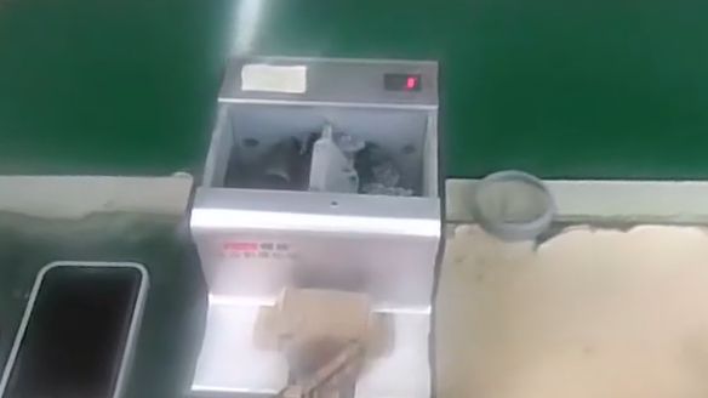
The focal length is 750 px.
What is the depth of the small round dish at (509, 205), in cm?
53.4
